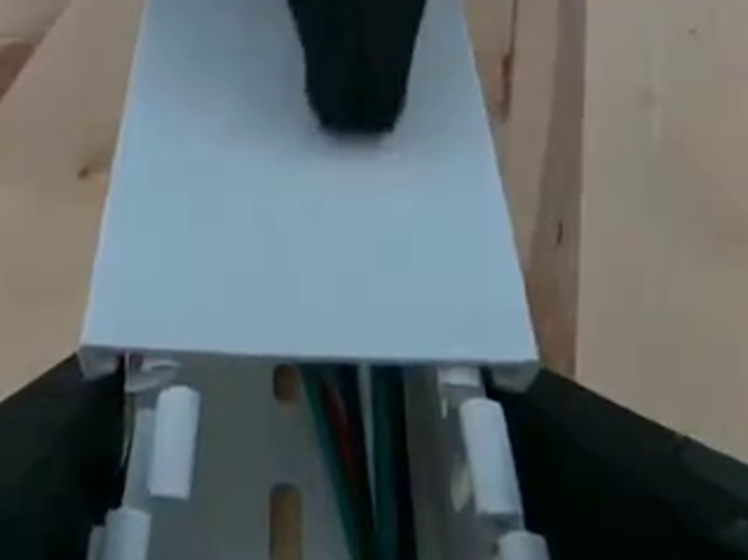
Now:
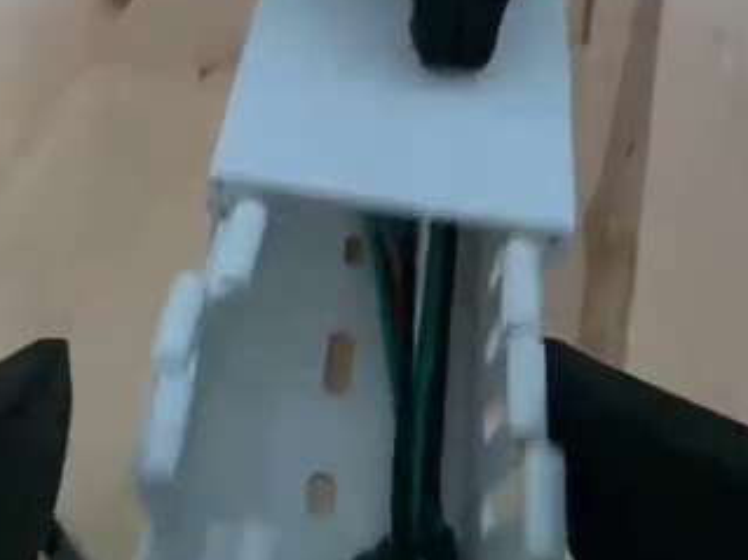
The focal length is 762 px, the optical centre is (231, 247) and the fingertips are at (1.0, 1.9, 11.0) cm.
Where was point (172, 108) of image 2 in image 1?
[47, 218]
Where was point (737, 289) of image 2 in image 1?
[690, 395]
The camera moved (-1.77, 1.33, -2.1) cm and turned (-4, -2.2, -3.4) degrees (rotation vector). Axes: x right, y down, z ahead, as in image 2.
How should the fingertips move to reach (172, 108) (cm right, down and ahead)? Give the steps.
Match in image 1: (47, 218)
Lens distortion: small
With the camera's turn undone = (47, 218) rotated by (4, 2.2, 3.4) degrees = (80, 155)
Disparity in x = 80 - 172 = -92 px
Pixels from centre = 80 - 231 = -151 px
Depth = (focal length * move right - pixels from centre * move ahead) / disparity = (762 * (-1.77) - (-151) * (-2.1)) / (-92) = (-1348.74 - 317.1) / (-92) = -1665.84 / (-92) = 18.1 cm
Right of the camera = (x - centre x) * depth / focal length = (172 - 231) * 18.1 / 762 = -1.4 cm
Down from the camera = (y - centre y) * depth / focal length = (108 - 247) * 18.1 / 762 = -3.3 cm
Offset = (right, down, depth) - fingertips = (-1.4, -3.3, 18.1) - (1.0, 1.9, 11.0) = (-2.4, -5.2, 7.1) cm
Between the fingers? no
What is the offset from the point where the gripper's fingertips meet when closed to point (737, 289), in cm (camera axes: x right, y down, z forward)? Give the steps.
Match in image 1: (690, 395)
Lens distortion: small
With the camera's turn undone = (690, 395) rotated by (4, 2.2, 3.4) degrees = (717, 371)
Disparity in y = 371 - 289 = 82 px
Pixels from centre = 371 - 247 = 124 px
Depth = (focal length * move down - pixels from centre * move ahead) / disparity = (762 * 1.33 - 124 * (-2.1)) / 82 = (1013.46 - (-260.4)) / 82 = 1273.86 / 82 = 15.5 cm
Right of the camera = (x - centre x) * depth / focal length = (737 - 231) * 15.5 / 762 = 10.3 cm
Down from the camera = (y - centre y) * depth / focal length = (289 - 247) * 15.5 / 762 = 0.9 cm
Offset = (right, down, depth) - fingertips = (10.3, 0.9, 15.5) - (1.0, 1.9, 11.0) = (9.3, -1.0, 4.5) cm
Between the fingers? no
